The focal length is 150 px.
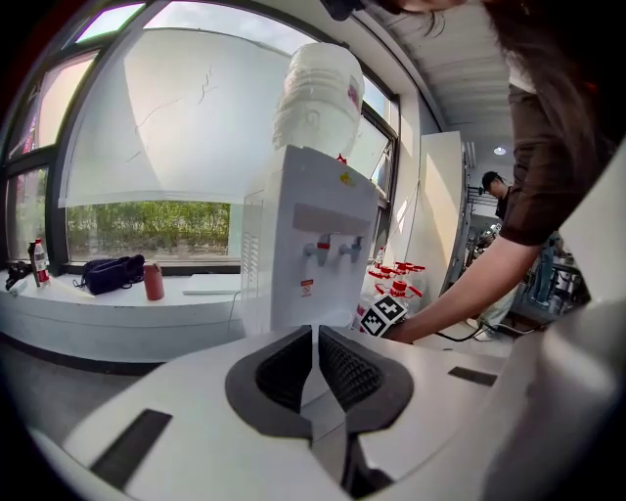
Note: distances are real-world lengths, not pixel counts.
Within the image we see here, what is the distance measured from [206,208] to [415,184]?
1.751 metres

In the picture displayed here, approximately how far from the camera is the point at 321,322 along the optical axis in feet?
1.279

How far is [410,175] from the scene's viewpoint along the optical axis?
4.198 ft

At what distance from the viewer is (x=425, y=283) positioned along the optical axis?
1188 mm

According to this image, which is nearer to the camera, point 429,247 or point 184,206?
point 184,206

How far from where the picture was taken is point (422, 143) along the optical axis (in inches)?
44.33

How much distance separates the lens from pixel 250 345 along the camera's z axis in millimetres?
73

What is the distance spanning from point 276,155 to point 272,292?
0.248 metres

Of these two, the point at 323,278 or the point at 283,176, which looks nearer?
the point at 283,176

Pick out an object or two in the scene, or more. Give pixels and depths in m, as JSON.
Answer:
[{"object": "dispenser", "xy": [308, 235], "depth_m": 0.295}]

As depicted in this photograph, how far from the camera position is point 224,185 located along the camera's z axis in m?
0.696

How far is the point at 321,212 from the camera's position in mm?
277

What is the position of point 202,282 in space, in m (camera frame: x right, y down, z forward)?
(-0.513, 0.137, 0.577)

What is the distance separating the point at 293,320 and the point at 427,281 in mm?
1390

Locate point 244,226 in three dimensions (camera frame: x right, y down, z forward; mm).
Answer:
(-211, -77, 411)

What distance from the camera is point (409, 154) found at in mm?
1253

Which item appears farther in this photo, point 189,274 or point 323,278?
point 189,274

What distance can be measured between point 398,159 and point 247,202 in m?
1.735
